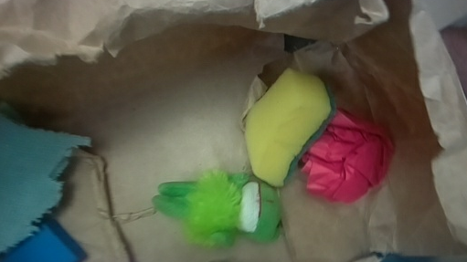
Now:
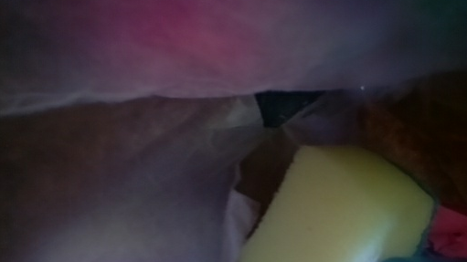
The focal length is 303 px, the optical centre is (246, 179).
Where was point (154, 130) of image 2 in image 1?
[226, 37]
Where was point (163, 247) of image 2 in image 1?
[215, 99]
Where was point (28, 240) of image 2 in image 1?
[156, 75]
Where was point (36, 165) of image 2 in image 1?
[172, 40]
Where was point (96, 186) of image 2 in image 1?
[192, 58]
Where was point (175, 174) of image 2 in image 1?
[230, 63]
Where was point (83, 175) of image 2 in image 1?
[188, 51]
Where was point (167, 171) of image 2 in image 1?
[227, 60]
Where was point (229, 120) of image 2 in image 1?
[266, 41]
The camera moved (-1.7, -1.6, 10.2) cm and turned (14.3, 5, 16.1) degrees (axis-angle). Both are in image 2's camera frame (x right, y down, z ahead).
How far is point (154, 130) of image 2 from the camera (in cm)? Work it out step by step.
Same point in image 1: (226, 37)
Lens distortion: small
With the camera's turn undone = (226, 37) rotated by (-14.3, -5, -16.1) degrees = (176, 133)
Parallax in x = 176 - 154 = 22 px
Pixels from centre = 176 - 246 = -70 px
Depth = (focal length * move right - pixels from centre * move ahead) / parallax = (303 * (-1.7) - (-70) * 10.2) / 22 = (-515.1 - (-714)) / 22 = 198.9 / 22 = 9.0 cm
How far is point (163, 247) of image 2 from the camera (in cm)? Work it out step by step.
Same point in image 1: (215, 99)
Lens distortion: small
With the camera's turn undone = (215, 99) rotated by (-14.3, -5, -16.1) degrees = (179, 190)
Parallax in y = 190 - 247 = -57 px
Pixels from centre = 190 - 179 = 11 px
Depth = (focal length * move down - pixels from centre * move ahead) / parallax = (303 * (-1.6) - 11 * 10.2) / (-57) = (-484.8 - 112.2) / (-57) = -597 / (-57) = 10.5 cm
